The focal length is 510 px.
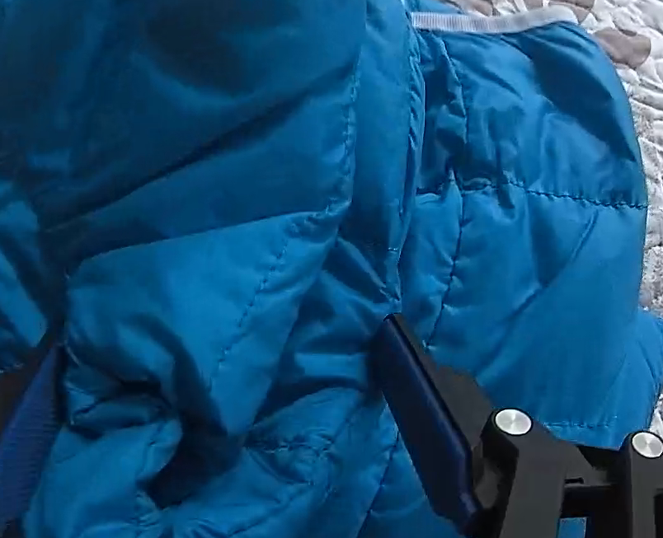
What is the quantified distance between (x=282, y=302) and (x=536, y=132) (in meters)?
0.105

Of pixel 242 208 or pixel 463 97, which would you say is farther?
pixel 463 97

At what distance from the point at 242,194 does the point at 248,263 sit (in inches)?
0.57

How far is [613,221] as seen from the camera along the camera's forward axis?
14.4 cm

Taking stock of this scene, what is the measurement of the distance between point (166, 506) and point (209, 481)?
12mm

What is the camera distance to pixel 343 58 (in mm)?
104

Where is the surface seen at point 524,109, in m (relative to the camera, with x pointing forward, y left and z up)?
(0.154, -0.066, 0.050)

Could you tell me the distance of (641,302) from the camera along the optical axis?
7.80 inches

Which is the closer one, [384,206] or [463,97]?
[384,206]

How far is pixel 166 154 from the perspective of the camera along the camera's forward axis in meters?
0.102

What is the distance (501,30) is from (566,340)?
0.116 metres

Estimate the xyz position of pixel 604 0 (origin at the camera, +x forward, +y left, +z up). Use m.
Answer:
(0.229, -0.164, 0.140)

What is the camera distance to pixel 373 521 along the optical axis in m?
0.127

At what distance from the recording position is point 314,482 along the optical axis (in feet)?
0.374

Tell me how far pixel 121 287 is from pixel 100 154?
3.3 centimetres

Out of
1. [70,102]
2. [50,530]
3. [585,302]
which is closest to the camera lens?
[50,530]

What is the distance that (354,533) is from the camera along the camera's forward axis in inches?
4.99

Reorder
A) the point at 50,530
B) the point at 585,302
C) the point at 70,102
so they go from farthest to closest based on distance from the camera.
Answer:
the point at 585,302, the point at 70,102, the point at 50,530

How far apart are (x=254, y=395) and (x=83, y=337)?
3.7 centimetres

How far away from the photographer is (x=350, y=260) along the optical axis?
12.1cm

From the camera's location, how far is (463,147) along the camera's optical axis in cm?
15.1

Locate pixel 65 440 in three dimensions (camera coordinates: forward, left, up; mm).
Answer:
(97, 56, -41)
